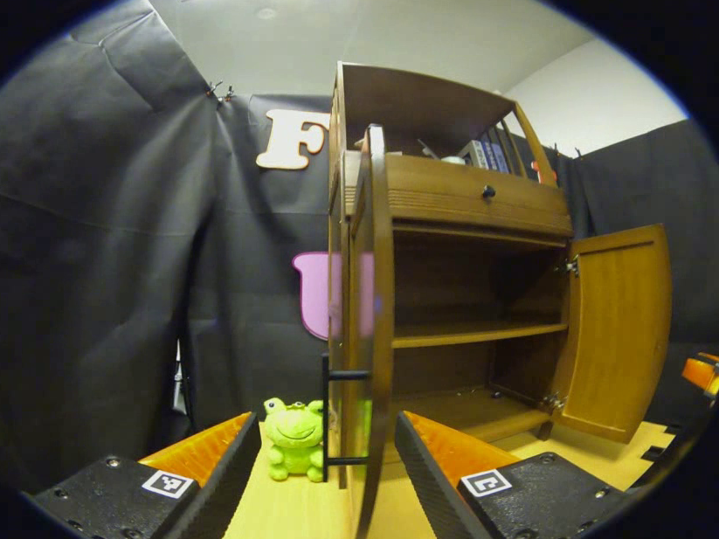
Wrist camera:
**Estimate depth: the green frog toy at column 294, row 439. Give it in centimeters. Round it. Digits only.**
43

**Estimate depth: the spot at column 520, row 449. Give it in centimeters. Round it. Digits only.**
47

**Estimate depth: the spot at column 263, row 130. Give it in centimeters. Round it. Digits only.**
86

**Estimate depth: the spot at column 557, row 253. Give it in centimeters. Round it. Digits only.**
59

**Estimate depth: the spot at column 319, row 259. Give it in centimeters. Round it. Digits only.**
83

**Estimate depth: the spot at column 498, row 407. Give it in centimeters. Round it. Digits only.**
60

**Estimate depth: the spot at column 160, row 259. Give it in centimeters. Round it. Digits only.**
58

